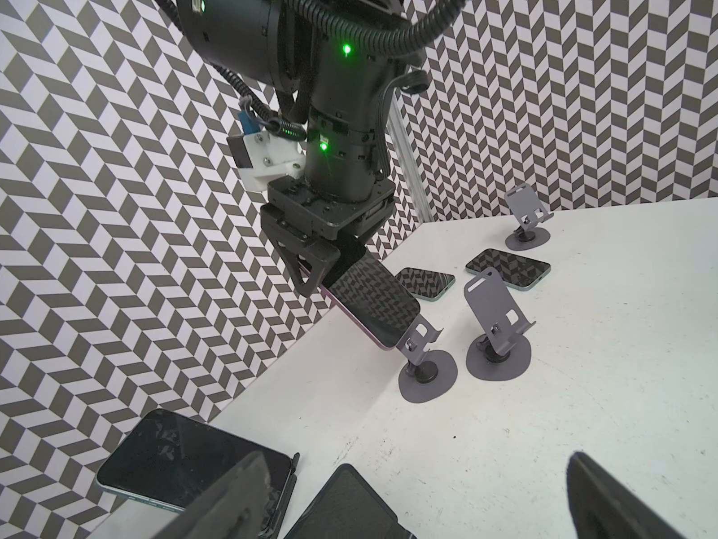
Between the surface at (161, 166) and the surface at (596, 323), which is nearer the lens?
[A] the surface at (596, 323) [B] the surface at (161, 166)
A
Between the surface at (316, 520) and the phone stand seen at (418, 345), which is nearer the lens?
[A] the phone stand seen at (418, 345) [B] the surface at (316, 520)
B
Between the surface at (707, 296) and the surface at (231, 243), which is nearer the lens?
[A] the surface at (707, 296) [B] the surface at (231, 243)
A
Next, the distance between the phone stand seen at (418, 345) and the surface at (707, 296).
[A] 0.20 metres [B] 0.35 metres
B
